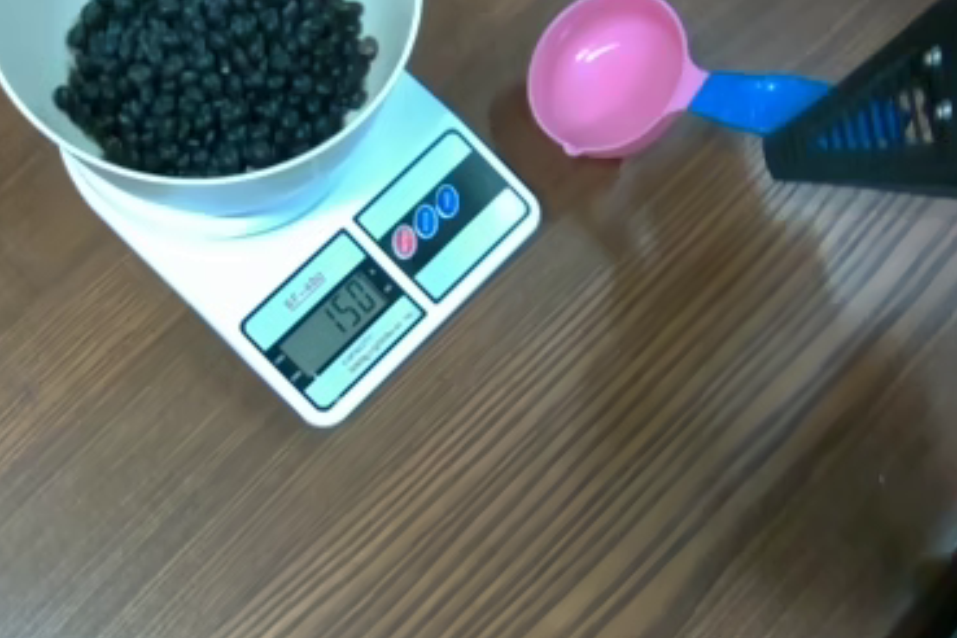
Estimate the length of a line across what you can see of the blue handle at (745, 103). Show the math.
Real size ≈ 5.1 cm
Edge pixels: (693, 101), (807, 106)
Apparent size = sqrt((807 - 693)^2 + (106 - 101)^2) = 114 px
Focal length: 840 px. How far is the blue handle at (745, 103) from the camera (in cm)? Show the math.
Depth = focal length * real size / apparent size = 840 * 5.1 / 114 = 37.6 cm
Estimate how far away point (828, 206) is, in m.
0.426
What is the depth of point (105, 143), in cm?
35.8
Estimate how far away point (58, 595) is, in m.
0.372
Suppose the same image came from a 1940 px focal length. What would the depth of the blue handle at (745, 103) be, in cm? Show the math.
Depth = focal length * real size / apparent size = 1940 * 5.1 / 114 = 86.8 cm
